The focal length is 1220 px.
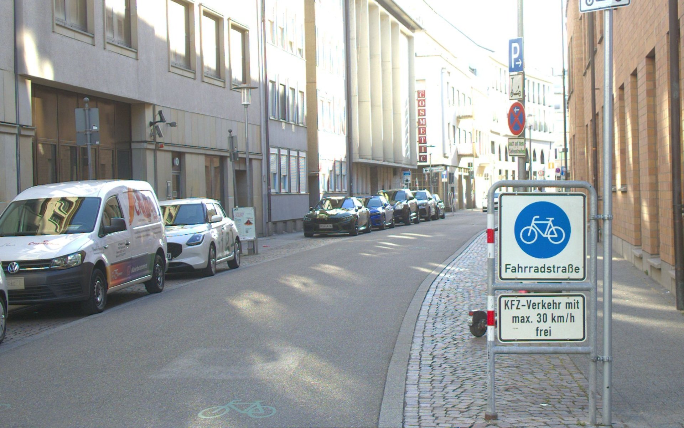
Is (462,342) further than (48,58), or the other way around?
(48,58)

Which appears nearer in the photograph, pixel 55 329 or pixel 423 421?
pixel 423 421

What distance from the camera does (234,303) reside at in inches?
657

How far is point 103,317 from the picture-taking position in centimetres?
1576

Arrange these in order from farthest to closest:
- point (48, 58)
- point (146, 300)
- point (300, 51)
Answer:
1. point (300, 51)
2. point (48, 58)
3. point (146, 300)

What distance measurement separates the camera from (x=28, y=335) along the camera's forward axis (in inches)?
564

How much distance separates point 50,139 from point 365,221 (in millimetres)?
18599

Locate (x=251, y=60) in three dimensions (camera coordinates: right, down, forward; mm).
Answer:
(-2972, -4974, 41036)

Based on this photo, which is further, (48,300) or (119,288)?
(119,288)

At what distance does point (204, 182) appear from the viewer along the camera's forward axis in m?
35.0

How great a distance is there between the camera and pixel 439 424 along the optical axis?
8259 millimetres

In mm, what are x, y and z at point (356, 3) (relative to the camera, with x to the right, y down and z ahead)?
(818, -9926, 59170)

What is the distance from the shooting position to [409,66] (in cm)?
7358

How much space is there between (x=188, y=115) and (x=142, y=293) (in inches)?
582

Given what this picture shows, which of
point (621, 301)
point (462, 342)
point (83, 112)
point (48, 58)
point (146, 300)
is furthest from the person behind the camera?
point (83, 112)

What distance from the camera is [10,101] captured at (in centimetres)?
2245

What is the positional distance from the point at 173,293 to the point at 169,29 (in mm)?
14655

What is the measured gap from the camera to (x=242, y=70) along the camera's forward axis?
39076 mm

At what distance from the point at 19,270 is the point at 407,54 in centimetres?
5946

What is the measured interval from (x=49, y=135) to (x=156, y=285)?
7836 mm

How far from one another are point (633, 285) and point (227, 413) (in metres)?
11.3

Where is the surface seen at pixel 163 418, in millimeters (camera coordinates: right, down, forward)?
(-1237, 1455, 8566)

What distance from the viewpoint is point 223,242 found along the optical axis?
23058 mm
